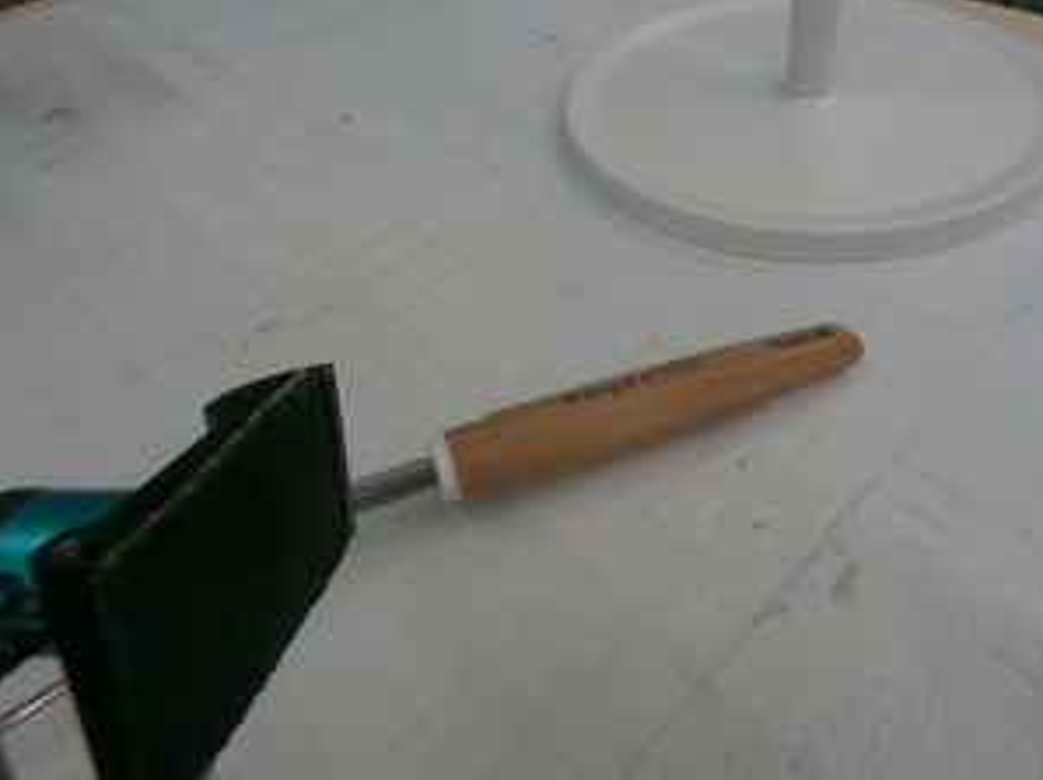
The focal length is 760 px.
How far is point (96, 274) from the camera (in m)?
0.280
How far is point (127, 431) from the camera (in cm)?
22.1
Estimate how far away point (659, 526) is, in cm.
18.7
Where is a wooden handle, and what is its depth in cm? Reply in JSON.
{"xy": [617, 414], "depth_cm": 19.1}
